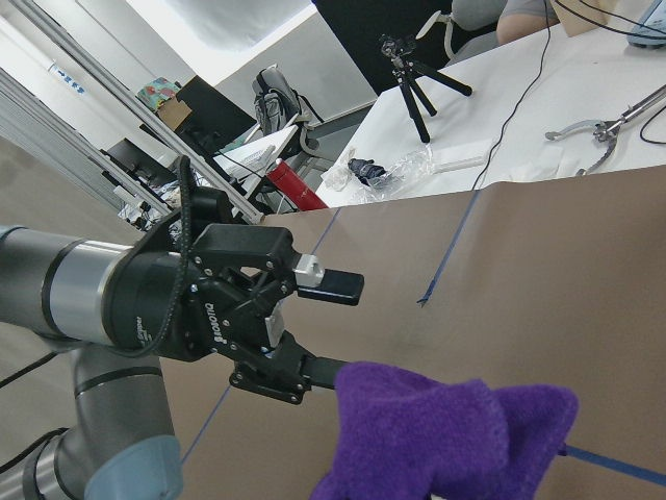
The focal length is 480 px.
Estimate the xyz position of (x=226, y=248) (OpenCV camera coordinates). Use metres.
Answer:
(-0.073, 0.000, 0.325)

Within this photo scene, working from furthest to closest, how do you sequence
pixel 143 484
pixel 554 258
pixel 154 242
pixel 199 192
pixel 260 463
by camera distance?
pixel 260 463, pixel 554 258, pixel 199 192, pixel 154 242, pixel 143 484

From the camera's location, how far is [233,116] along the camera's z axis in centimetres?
214.2

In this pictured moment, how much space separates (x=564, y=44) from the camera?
118.3 cm

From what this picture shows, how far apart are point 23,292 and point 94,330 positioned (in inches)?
2.31

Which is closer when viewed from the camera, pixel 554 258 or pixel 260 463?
pixel 554 258

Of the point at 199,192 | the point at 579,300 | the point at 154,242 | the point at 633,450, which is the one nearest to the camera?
the point at 154,242

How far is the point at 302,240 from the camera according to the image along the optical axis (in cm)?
121.2

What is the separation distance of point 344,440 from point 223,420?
0.806 meters

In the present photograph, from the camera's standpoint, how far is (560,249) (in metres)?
0.666

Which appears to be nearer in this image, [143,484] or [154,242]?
[143,484]

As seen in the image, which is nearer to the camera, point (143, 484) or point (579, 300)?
point (143, 484)

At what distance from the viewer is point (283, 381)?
38.9cm

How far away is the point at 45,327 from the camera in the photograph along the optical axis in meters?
0.339

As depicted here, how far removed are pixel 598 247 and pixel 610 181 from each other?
4.62 inches

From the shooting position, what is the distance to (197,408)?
3.398 feet

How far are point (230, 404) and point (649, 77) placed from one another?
3.382 feet

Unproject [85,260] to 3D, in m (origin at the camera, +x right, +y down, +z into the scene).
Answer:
(-0.175, 0.009, 0.340)

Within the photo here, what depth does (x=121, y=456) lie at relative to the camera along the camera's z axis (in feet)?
1.056

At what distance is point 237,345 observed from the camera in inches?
14.25

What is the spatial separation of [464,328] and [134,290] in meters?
0.489

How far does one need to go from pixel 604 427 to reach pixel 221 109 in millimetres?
1980

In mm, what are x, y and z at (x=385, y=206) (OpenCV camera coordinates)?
(112, -91, 1048)
